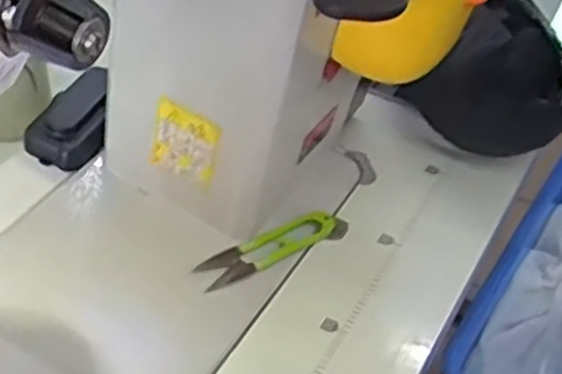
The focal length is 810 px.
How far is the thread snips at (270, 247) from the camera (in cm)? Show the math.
Endpoints: (206, 288), (348, 225)
Actual span ~ 11.4 cm
Span in pixels = sqrt((348 - 206)**2 + (288 - 225)**2) = 155 px
Depth = focal length * actual span / span in pixels = 810 * 11.4 / 155 = 59.6 cm
